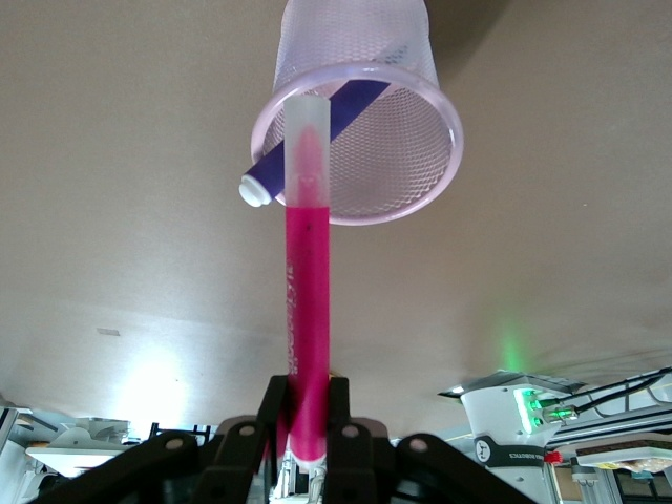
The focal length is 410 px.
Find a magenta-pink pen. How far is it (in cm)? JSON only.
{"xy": [307, 112], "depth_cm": 12.6}
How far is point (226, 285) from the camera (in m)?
0.47
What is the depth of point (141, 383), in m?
0.82
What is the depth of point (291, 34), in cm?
18.5
